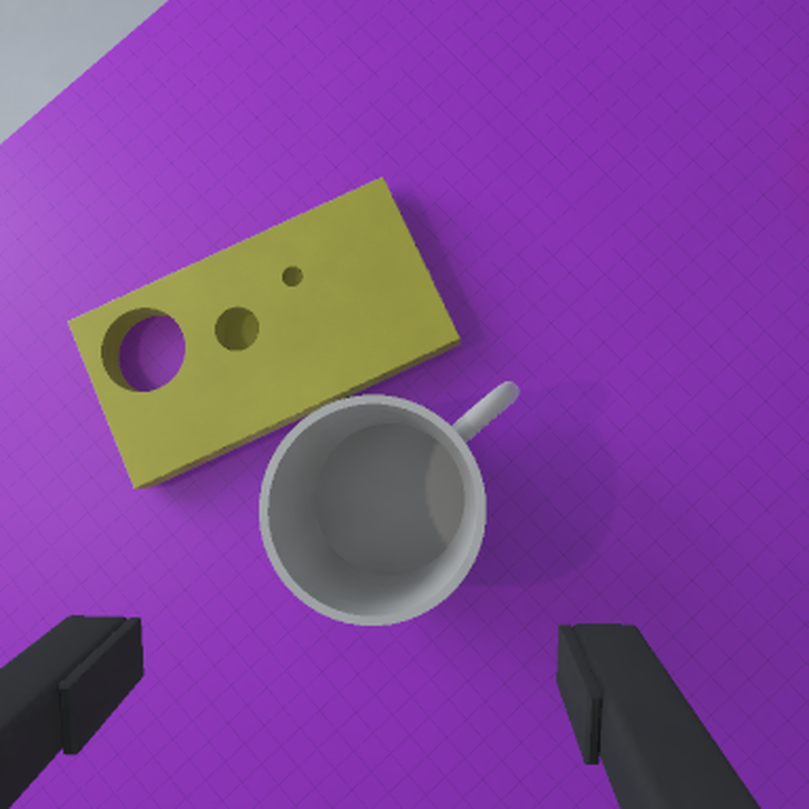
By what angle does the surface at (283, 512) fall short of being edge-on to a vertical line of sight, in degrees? 1
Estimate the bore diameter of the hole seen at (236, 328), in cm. 2.4
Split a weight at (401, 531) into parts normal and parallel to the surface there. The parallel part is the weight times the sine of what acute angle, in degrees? 0
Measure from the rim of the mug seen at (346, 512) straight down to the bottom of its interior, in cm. 7.6
